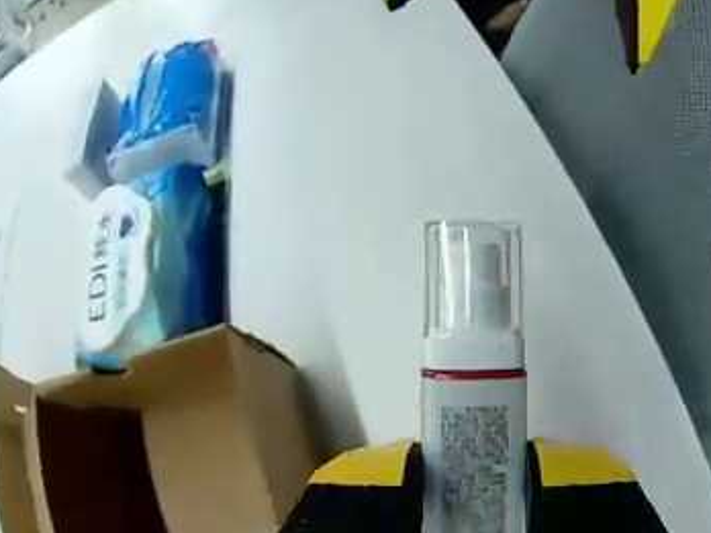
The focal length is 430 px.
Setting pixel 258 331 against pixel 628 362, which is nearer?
pixel 628 362

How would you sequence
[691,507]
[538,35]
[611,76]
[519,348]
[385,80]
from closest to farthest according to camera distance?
[519,348] < [691,507] < [611,76] < [538,35] < [385,80]

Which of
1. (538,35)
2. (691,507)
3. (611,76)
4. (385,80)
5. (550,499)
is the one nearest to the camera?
(550,499)

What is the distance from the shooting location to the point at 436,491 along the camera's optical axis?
9.9 centimetres

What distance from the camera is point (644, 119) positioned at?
23.3cm

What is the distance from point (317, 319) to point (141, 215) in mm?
134

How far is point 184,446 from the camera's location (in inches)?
10.17

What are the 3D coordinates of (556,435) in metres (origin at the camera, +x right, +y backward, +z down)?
(0.111, -0.217, 0.100)

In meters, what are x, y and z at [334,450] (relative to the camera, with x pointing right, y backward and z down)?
(-0.017, -0.242, 0.108)

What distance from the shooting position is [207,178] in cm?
33.8

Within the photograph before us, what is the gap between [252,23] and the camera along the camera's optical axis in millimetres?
442

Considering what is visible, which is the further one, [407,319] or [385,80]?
[385,80]

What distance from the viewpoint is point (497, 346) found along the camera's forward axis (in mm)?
102

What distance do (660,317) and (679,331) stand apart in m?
0.018

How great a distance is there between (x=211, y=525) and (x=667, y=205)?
1.217 feet

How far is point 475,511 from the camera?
3.71 inches

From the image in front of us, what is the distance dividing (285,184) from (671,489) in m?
0.342

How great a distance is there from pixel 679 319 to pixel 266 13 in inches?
20.47

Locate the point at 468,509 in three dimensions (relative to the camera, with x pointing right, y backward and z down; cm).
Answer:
(2.5, -9.5, 6.2)

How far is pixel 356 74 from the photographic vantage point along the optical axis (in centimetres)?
36.6

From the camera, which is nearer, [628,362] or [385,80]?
[628,362]

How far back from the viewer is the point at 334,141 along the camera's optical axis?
33.6 centimetres

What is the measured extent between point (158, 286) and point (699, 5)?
0.377m
